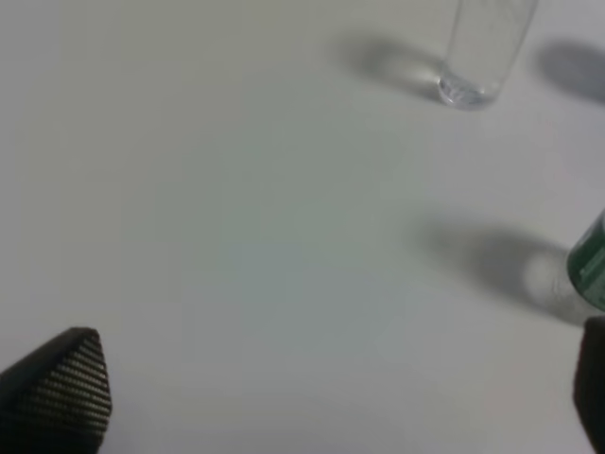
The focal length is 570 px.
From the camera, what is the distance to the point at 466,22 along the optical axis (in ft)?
1.436

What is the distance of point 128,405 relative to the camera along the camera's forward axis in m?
0.334

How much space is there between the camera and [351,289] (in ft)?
1.262

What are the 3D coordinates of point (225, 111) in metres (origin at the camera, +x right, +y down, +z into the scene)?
(-0.065, -0.096, 0.492)

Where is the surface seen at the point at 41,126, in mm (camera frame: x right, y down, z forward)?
(-215, -80, 479)

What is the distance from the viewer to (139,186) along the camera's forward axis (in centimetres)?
43.9

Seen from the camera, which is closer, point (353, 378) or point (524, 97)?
point (353, 378)

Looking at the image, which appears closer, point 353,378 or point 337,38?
point 353,378

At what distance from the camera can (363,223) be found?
16.52 inches

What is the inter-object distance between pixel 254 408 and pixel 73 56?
37.8 centimetres

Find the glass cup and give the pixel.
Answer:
(479, 52)

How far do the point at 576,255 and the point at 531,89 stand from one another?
215 millimetres

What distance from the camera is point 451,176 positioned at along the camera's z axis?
0.450 metres

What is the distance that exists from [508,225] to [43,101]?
0.394 metres

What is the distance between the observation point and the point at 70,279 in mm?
387

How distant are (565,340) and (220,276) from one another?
0.225 meters

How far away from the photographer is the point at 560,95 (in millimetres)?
513
